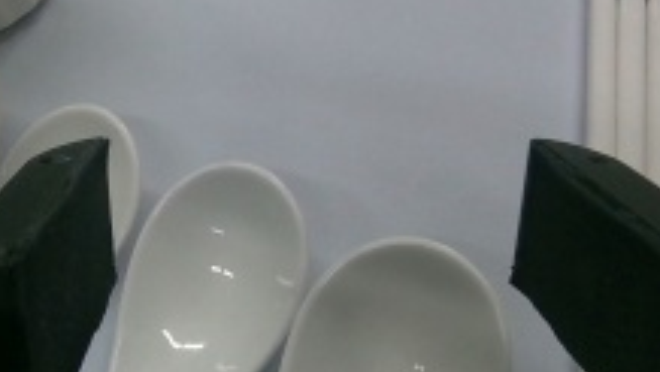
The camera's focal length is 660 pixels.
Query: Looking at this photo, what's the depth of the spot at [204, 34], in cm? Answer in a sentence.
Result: The camera sees the spot at [204, 34] at a depth of 20.8 cm.
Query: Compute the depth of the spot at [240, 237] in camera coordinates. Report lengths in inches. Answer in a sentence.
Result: Seen from the camera, the spot at [240, 237] lies at a depth of 6.0 in.
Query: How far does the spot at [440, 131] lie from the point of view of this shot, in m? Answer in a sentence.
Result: Measured from the camera, the spot at [440, 131] is 0.185 m away.
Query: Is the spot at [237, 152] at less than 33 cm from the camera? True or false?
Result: true
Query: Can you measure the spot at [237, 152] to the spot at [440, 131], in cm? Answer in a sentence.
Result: Between the spot at [237, 152] and the spot at [440, 131], the distance is 5.7 cm.
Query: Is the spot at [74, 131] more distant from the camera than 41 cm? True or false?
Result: false
